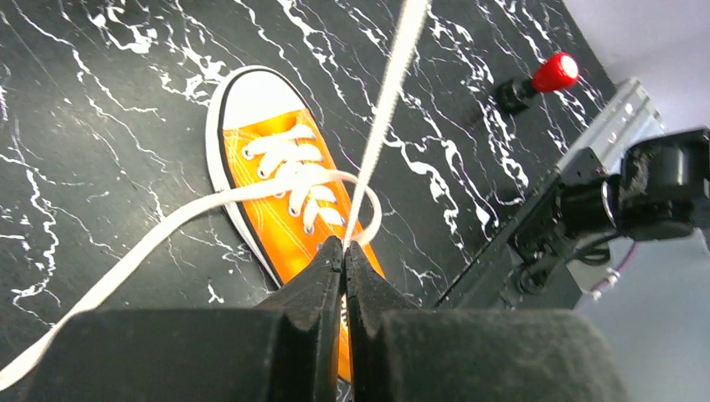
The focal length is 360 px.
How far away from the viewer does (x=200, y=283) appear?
257mm

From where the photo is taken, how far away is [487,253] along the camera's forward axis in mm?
373

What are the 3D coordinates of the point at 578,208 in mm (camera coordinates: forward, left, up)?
(387, -248, -4)

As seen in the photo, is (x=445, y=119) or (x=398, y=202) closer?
(x=398, y=202)

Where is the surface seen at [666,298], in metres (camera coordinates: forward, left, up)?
(0.485, -0.432, -0.128)

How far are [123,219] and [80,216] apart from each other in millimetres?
24

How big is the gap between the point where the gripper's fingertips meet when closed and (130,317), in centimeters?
11.8

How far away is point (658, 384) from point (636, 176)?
303 mm

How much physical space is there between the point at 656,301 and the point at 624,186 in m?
0.251

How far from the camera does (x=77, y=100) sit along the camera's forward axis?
246 mm

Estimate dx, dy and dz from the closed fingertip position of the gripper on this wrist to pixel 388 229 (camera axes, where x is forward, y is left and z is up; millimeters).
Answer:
(178, -38, -5)

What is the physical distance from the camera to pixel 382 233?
32.4 centimetres

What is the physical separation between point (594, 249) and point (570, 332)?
0.486 metres

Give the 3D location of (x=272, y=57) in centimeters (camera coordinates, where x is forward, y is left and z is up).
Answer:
(31.2, 6.6, 12.7)

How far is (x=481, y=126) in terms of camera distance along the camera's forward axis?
0.401 m

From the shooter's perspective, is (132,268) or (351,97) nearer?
(132,268)

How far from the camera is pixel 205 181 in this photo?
271 millimetres

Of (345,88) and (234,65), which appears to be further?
(345,88)

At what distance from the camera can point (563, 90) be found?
0.476 meters

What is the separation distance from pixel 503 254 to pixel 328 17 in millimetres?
297

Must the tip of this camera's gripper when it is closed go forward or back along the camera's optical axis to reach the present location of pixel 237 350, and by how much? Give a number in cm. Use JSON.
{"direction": "back", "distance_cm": 11.8}

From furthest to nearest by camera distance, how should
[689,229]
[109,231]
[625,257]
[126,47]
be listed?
1. [625,257]
2. [689,229]
3. [126,47]
4. [109,231]

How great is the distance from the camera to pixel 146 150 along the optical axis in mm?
258

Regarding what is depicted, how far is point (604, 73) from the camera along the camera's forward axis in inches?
20.74

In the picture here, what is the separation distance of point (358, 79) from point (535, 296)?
29.1 cm

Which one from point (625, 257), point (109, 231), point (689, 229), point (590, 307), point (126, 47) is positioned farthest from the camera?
point (625, 257)

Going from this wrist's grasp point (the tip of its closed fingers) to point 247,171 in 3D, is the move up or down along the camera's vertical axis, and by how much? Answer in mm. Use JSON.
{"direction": "up", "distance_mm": 40}
